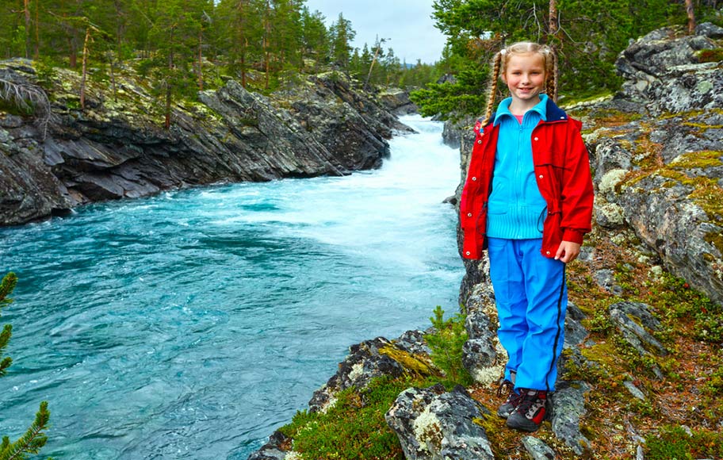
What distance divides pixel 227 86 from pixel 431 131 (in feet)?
111

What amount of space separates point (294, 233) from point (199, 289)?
812 cm

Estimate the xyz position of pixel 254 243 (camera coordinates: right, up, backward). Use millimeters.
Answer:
(-4893, -632, -20812)

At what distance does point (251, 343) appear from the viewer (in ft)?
37.1

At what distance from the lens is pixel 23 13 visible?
125ft

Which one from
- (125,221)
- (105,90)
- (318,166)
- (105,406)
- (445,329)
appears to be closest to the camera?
(445,329)

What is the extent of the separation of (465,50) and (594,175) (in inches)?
506

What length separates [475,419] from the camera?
4.02 metres

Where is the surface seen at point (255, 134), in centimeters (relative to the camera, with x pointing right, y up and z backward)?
(-932, 841, -4025)

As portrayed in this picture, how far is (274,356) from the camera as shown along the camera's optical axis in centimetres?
1071

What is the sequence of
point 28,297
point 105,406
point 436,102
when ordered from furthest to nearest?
point 436,102
point 28,297
point 105,406

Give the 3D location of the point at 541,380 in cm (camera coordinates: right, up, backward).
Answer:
(151, -127, -385)

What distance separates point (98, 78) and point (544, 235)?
36741mm

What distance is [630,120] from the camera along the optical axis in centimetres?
1206

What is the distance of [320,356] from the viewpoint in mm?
10727

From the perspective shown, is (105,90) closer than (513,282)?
No

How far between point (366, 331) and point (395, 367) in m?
5.89

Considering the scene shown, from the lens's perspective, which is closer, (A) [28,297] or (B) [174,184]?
(A) [28,297]

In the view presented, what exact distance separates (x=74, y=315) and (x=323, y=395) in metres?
9.93

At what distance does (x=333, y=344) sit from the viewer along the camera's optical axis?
11.3 meters

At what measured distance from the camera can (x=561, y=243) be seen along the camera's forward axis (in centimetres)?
353

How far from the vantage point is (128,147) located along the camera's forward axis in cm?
3164

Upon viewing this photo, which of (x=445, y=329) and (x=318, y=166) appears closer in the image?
(x=445, y=329)
